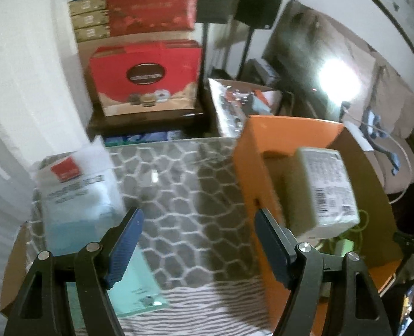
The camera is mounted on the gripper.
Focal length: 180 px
Q: the depth at the tissue pack at (323, 191) (centimetres)?
A: About 21.0 centimeters
Q: Between the patterned cloth at (188, 197) and the tissue pack at (323, 191), how far is it (centimetres)?
A: About 19.1 centimeters
Q: Checking: how far is the mask packet at (80, 197) from my camera right now (centimetres)?
A: About 21.4 centimeters
Q: What distance separates the patterned cloth at (188, 197) from the camera (centimetres)?
A: About 26.9 centimeters
Q: What's the distance to the box at (248, 161) from the camera position (centimetres)?
A: About 25.1 centimeters
